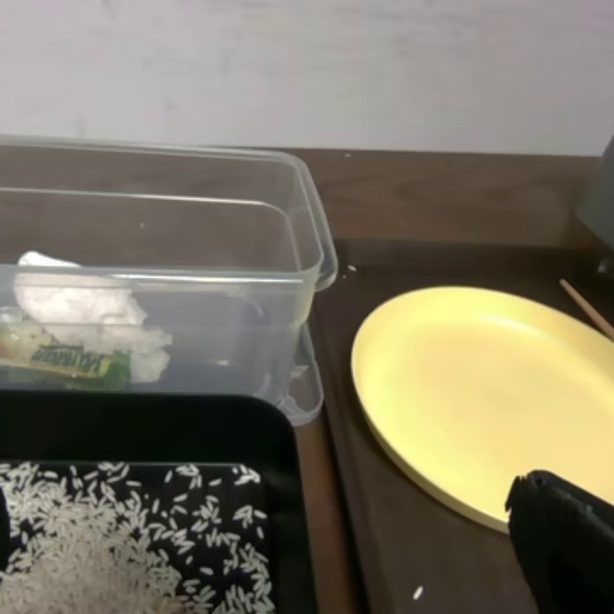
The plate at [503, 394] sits 28 centimetres from the gripper's fingertips.
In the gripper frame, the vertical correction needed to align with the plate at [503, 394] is 12 centimetres down.
